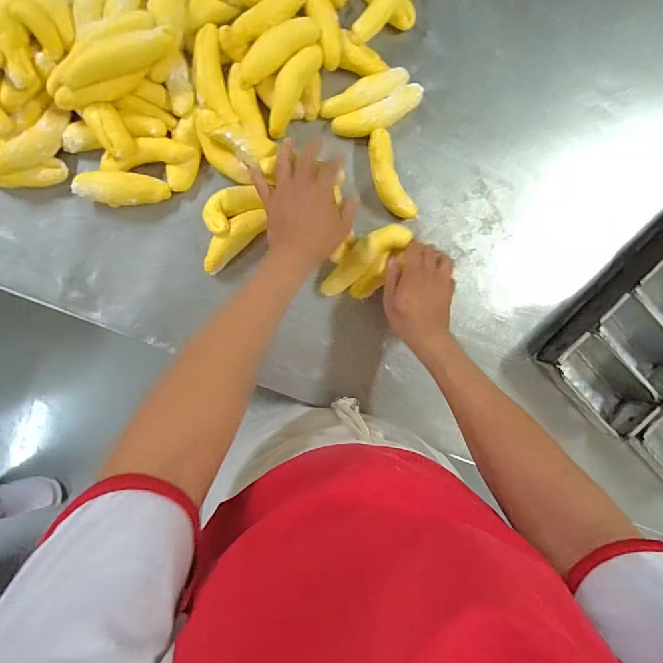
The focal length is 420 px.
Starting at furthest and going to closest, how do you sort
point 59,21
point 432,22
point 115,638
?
point 432,22 → point 59,21 → point 115,638

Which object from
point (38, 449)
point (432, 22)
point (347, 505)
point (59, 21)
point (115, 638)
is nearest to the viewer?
point (115, 638)

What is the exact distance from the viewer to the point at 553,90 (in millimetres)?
601

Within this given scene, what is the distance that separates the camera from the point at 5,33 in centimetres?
46.6

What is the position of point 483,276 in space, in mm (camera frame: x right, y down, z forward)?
(220, -80, 603)

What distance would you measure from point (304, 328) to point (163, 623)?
403 mm

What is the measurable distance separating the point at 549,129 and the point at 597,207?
137 millimetres

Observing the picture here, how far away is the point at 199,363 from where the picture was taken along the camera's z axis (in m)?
0.358

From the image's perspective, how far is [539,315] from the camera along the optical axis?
61.1 centimetres

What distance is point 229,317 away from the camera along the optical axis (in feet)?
1.263

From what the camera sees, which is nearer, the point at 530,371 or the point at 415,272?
the point at 415,272

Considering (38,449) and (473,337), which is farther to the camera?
(38,449)

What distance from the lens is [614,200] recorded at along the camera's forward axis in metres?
0.627

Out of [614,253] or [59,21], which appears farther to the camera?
[614,253]

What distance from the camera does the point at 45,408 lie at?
135.5cm

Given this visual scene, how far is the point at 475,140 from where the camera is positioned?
606mm

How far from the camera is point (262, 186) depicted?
0.491 m

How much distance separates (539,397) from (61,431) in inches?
56.68

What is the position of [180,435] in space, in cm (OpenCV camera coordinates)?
(-11.9, 8.2, 32.9)

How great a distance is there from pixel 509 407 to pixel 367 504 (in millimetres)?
202

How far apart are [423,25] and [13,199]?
1.942 ft

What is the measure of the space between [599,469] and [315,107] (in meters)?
0.704

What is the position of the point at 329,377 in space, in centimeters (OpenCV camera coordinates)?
(-0.3, 6.5, 59.5)
